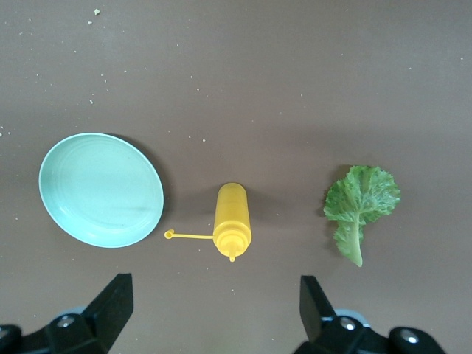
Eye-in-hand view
How far are the fingers' ends from the lettuce located at (361, 198)?
Answer:
36.1 cm
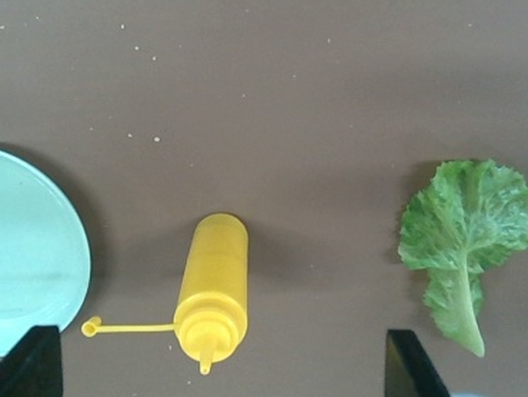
How far are the fingers' ends from the green lettuce leaf located at (468, 232)?
Answer:
34.8 cm
